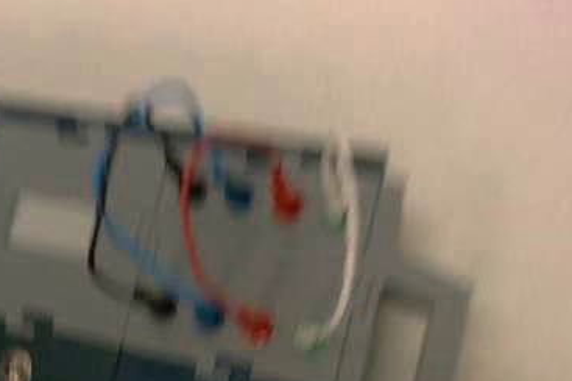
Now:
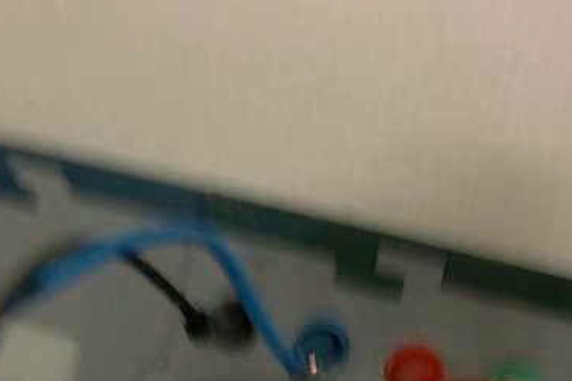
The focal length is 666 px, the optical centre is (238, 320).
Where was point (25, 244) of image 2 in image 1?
[80, 163]
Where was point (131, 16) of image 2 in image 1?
[143, 77]
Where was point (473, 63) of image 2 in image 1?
[344, 93]
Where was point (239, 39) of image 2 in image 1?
[207, 87]
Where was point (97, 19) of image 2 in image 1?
[122, 80]
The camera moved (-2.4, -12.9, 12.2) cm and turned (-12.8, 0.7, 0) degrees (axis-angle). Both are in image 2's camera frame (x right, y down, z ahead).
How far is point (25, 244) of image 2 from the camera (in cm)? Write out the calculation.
In image 1: (80, 163)
Lens distortion: small
Without the rotation = (80, 163) rotated by (12.8, -0.7, 0) degrees = (58, -7)
Parallax in y = -7 - 244 = -251 px
Pixels from centre = -7 - 320 = -327 px
Depth = (focal length × move down - pixels from centre × move ahead) / parallax = (666 × (-12.9) - (-327) × 12.2) / (-251) = (-8591.4 - (-3989.4)) / (-251) = -4602 / (-251) = 18.3 cm
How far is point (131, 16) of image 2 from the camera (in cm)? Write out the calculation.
In image 1: (143, 77)
Lens distortion: small
Without the rotation = (143, 77) rotated by (12.8, -0.7, 0) degrees = (123, -111)
Parallax in y = -111 - 16 = -127 px
Pixels from centre = -111 - 320 = -431 px
Depth = (focal length × move down - pixels from centre × move ahead) / parallax = (666 × (-12.9) - (-431) × 12.2) / (-127) = (-8591.4 - (-5258.2)) / (-127) = -3333.2 / (-127) = 26.2 cm
